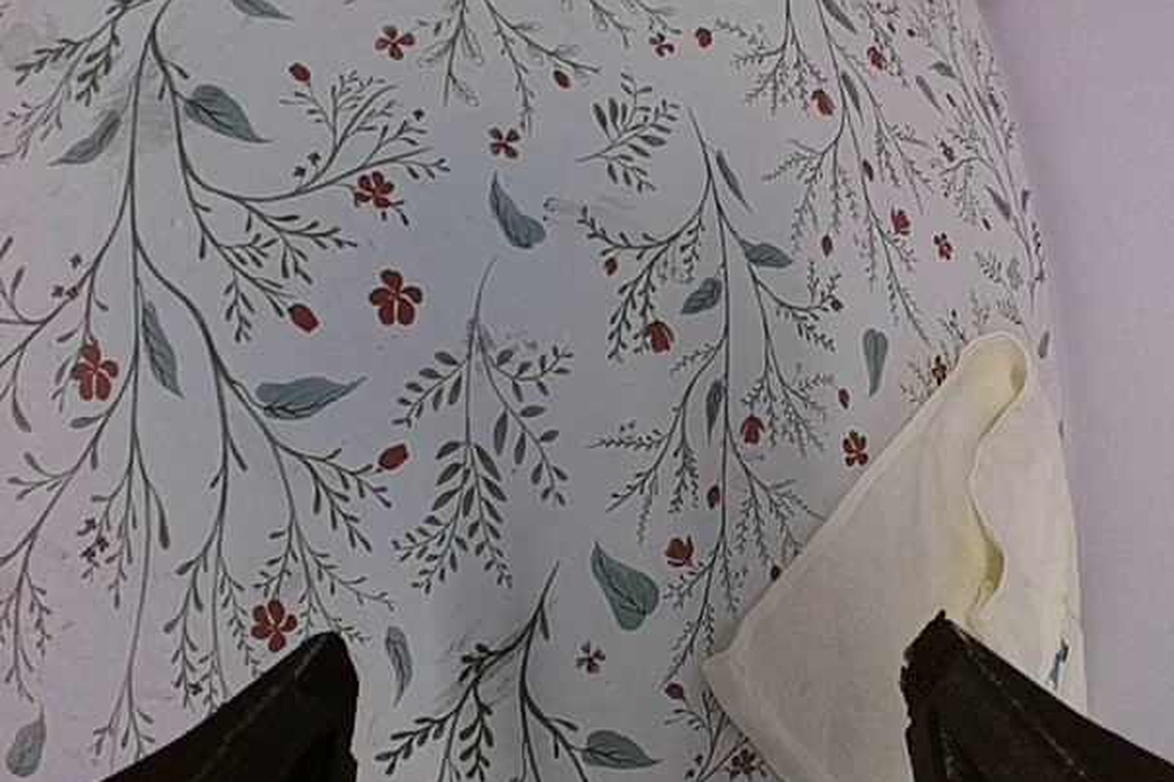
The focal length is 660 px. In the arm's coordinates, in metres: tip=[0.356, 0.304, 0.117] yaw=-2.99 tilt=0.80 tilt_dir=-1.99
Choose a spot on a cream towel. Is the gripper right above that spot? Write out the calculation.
Cream towel: pixel (955, 524)
Going straight down, the gripper lands at: (455, 578)
Gap right in the image ≈ 0.249 m
Gap up in the image ≈ -0.004 m
Image right, in the arm's axes = (cos(yaw), sin(yaw)) = (cos(-2.99), sin(-2.99)) = (-0.989, -0.151)
Image up, in the arm's axes = (-sin(yaw), cos(yaw)) = (0.151, -0.989)
Move = gap right × image right + gap up × image up = 0.249 × (-0.989, -0.151) + (-0.004) × (0.151, -0.989) = (-0.247, -0.034) m
Goal = tip + move = (0.356, 0.304) + (-0.247, -0.034) = (0.109, 0.270) m
Distance to move = √((-0.247)² + (-0.034)²) = 0.249 m
Lined up (within 0.02 m)? 0.249 ≥ 0.02, so no
